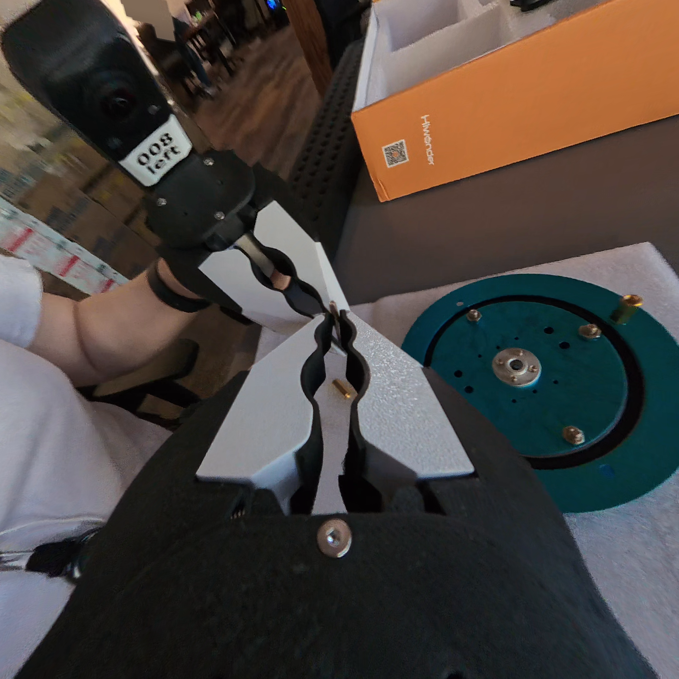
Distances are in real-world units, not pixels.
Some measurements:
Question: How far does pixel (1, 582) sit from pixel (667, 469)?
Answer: The distance separating pixel (667, 469) and pixel (1, 582) is roughly 12.3 in.

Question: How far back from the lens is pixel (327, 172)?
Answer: Pixel (327, 172) sits 13.2 in from the camera.

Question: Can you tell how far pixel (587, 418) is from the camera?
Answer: Pixel (587, 418) sits 4.7 in from the camera.

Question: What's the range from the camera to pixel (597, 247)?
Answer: From where the picture was taken, pixel (597, 247) is about 7.3 in away.

